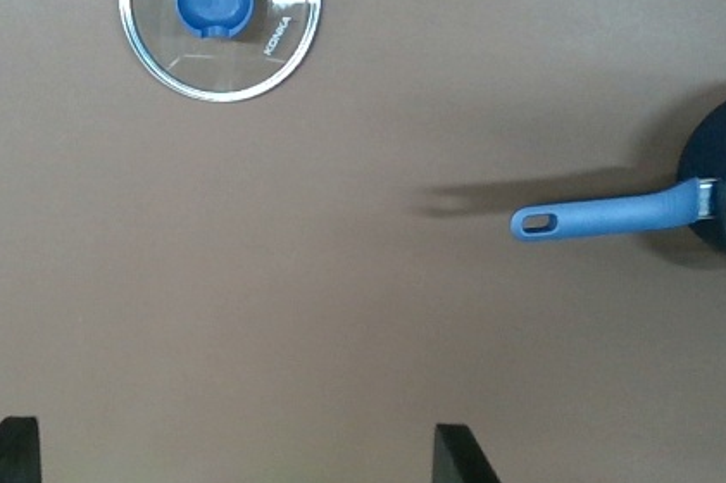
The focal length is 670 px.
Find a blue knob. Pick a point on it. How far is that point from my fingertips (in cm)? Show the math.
Where the fingertips would meet: at (237, 462), depth ≈ 16.4 cm
Blue knob: at (214, 2), depth ≈ 52.9 cm
Forward = object depth - fingertip depth = 52.9 - 16.4 = 36.5 cm
Right of the fingertips ≈ -4.1 cm
Down from the fingertips ≈ -22.6 cm
Straight-line distance = √(forward² + right² + down²) = √(36.5² + (-4.1)² + (-22.6)²) = 43.1 cm
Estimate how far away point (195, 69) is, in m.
0.59
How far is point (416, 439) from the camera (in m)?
0.70
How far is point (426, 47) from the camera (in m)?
0.58
